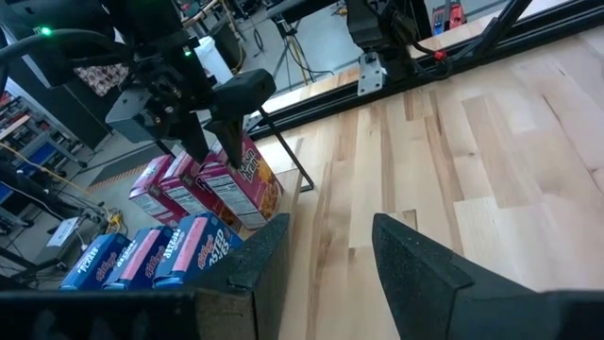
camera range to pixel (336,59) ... 3075 mm.
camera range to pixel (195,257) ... 258 mm.
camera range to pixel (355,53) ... 2957 mm.
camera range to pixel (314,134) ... 615 mm.
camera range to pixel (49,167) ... 4394 mm.
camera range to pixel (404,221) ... 377 mm.
